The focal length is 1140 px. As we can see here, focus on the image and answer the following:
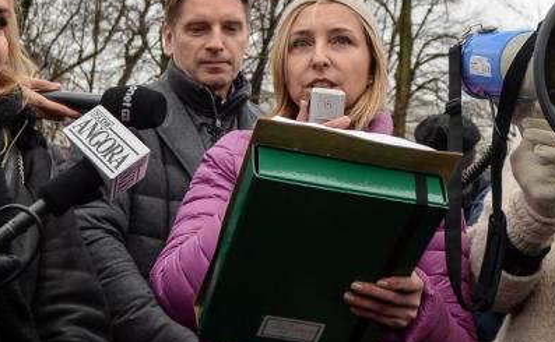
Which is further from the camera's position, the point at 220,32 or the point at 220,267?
the point at 220,32

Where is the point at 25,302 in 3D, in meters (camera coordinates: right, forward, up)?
(-0.52, 2.44, -0.27)

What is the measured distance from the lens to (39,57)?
1591 centimetres

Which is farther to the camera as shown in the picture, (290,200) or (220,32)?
(220,32)

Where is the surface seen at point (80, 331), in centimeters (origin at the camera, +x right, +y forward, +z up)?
(-42, 255, -35)

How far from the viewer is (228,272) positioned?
7.04ft

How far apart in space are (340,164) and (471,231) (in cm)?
74

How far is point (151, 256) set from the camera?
11.0ft

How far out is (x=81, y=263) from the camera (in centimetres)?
263

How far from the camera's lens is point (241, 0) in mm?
4066

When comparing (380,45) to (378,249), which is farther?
(380,45)

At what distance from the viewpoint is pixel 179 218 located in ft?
9.12

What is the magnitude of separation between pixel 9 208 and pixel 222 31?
1.80 metres

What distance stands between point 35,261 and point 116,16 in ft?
44.4

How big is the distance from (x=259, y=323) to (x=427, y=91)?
52.1 ft

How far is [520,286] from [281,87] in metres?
0.89

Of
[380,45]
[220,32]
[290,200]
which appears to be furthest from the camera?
[220,32]

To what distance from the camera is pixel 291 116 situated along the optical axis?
9.80 feet

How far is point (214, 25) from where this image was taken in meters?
3.90

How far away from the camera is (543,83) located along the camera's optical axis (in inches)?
78.2

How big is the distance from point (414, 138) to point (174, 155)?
0.78 metres

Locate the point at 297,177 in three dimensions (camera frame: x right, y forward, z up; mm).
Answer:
(34, 2002, -12)

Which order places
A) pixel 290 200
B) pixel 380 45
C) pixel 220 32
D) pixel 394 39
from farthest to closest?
pixel 394 39 → pixel 220 32 → pixel 380 45 → pixel 290 200
